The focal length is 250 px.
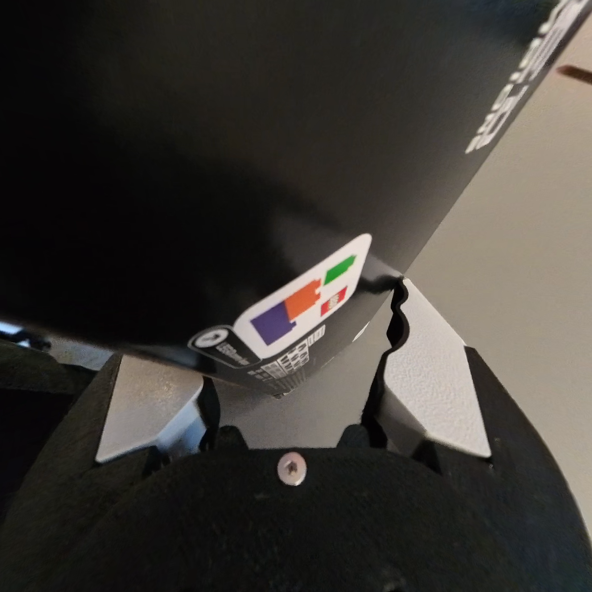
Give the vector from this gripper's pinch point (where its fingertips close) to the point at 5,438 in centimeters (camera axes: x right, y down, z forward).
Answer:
(-26.2, 14.2, 7.2)

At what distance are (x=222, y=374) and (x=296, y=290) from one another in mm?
34

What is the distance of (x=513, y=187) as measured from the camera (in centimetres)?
24.8

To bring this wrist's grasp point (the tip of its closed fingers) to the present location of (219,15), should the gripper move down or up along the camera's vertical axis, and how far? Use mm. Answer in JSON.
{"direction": "up", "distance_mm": 16}

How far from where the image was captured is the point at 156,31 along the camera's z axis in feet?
0.079

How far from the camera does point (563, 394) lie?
0.549 feet

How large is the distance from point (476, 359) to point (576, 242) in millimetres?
232

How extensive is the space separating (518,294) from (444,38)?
0.751 feet

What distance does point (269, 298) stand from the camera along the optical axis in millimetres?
61

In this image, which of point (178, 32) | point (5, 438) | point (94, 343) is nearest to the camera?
point (178, 32)

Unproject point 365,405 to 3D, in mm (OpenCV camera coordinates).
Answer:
(53, 83, 187)

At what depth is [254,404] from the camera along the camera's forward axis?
20.7 cm

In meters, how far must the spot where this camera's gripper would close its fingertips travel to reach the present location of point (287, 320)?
0.082

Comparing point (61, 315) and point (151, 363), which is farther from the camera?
point (151, 363)

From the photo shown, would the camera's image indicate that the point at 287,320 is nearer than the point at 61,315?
No

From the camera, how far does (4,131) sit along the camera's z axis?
0.023 m

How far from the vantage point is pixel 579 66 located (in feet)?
1.002

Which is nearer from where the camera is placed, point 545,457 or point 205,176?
point 205,176

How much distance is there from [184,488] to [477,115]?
0.105 metres

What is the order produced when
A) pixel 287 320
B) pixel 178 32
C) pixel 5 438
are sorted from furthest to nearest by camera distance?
pixel 5 438, pixel 287 320, pixel 178 32

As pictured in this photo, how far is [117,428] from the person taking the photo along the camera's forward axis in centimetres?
6.1

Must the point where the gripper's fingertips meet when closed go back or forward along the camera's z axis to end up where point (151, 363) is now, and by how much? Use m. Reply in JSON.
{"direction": "back", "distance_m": 0.074}

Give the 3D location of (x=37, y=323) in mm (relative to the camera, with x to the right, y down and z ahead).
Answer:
(-37, 4, 35)

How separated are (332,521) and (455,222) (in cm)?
27.5

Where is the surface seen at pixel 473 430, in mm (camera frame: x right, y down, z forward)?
(43, 33, 60)

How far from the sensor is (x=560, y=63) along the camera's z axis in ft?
1.031

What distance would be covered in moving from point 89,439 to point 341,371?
171mm
